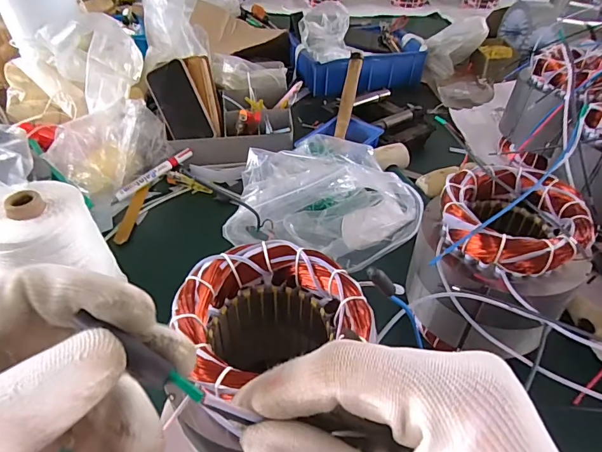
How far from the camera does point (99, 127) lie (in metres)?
0.65

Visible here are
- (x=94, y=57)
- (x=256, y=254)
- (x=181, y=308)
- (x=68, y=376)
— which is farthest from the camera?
(x=94, y=57)

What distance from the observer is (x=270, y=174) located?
0.59 metres

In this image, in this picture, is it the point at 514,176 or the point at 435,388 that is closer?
the point at 435,388

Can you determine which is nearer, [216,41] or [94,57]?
[94,57]

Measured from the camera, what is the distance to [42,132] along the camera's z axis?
0.69 meters

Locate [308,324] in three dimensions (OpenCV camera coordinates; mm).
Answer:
(6, 87, 364)

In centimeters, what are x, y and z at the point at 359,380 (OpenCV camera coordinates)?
(1.8, 4.8, 12.9)

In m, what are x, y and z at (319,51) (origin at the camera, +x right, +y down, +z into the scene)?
(0.043, -0.398, 0.941)

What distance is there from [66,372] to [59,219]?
0.33 metres

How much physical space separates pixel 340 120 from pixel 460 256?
0.44 m

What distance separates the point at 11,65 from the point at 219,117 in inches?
15.00

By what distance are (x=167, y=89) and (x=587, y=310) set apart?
32.57 inches

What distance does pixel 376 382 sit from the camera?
0.418ft

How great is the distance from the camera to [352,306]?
285 millimetres

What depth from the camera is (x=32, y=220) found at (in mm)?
401

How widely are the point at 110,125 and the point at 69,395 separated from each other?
630mm

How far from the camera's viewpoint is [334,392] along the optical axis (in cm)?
13.1

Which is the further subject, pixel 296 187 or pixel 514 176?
pixel 296 187

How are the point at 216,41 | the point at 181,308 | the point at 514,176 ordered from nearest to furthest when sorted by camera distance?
the point at 181,308
the point at 514,176
the point at 216,41

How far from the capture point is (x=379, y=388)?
0.13 metres

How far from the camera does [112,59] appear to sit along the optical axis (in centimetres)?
68.7

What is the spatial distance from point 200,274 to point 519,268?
27.4cm
